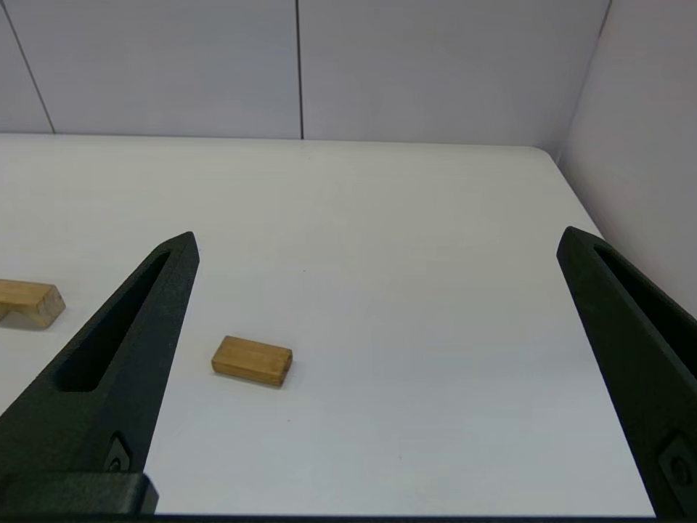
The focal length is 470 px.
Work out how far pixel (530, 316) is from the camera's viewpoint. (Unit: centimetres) 39.8 centimetres
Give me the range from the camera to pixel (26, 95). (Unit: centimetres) 63.4 centimetres
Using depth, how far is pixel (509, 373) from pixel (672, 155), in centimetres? 26.2 centimetres
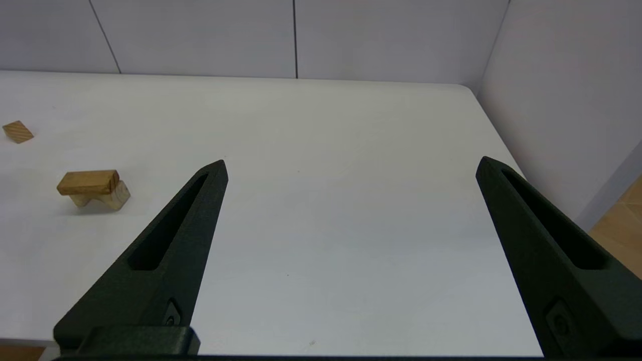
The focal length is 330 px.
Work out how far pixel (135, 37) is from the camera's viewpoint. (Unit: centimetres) 61.3 centimetres
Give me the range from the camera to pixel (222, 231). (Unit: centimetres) 36.5 centimetres
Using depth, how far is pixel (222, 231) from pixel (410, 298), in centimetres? 21.1 centimetres
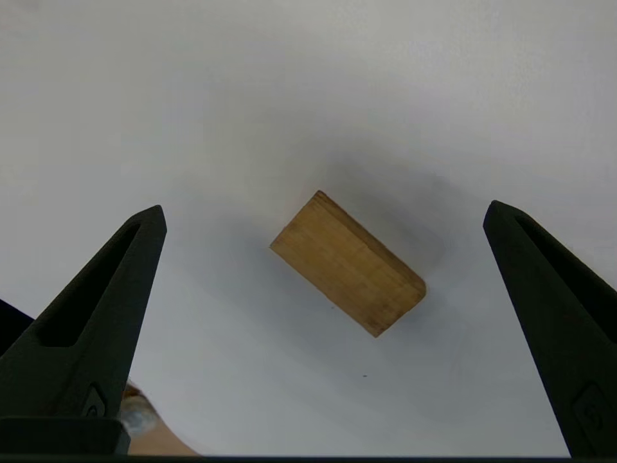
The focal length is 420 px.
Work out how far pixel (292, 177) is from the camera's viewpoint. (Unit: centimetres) 22.8 centimetres
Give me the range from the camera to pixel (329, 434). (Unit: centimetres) 27.4 centimetres
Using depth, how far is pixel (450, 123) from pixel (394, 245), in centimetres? 6.8 centimetres
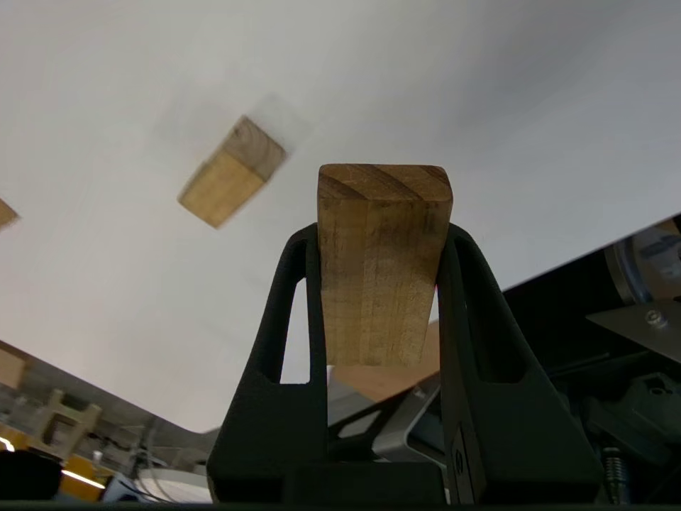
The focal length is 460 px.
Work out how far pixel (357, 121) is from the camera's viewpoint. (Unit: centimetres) 28.5 centimetres
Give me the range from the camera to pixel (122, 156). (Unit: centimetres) 34.1 centimetres
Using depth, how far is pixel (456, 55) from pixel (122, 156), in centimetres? 24.7 centimetres
